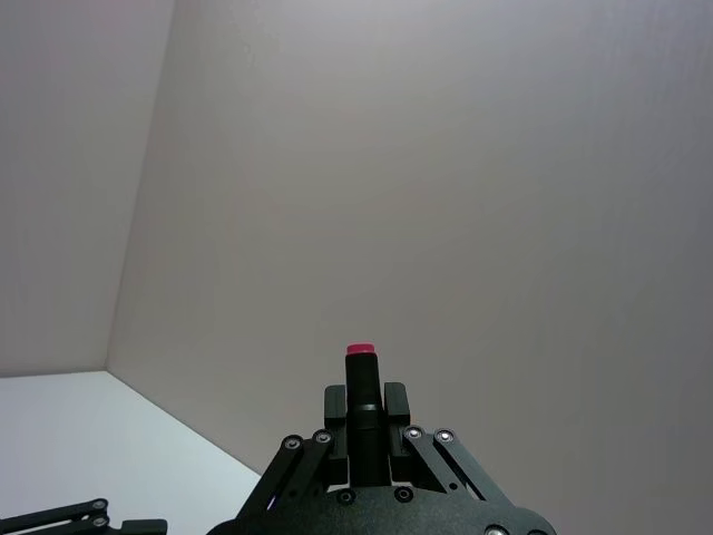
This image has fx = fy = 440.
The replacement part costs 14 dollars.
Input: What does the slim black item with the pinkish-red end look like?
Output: A pen or marker
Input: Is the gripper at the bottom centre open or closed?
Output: Closed on an object
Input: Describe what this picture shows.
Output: A black robot gripper holds a dark cylinder with a pinkish-red end in front of plain grey surfaces, with part of another black mechanism at the lower left.
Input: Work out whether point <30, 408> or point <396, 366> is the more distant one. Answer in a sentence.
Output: The farther one is point <30, 408>.
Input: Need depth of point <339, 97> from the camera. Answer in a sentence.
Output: The camera is 52.2 cm from point <339, 97>.
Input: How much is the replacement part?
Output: 14 dollars
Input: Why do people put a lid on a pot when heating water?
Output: A lid keeps heat in, so the water boils sooner.
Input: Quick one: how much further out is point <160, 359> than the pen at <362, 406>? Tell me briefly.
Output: 51.3 cm, approximately.
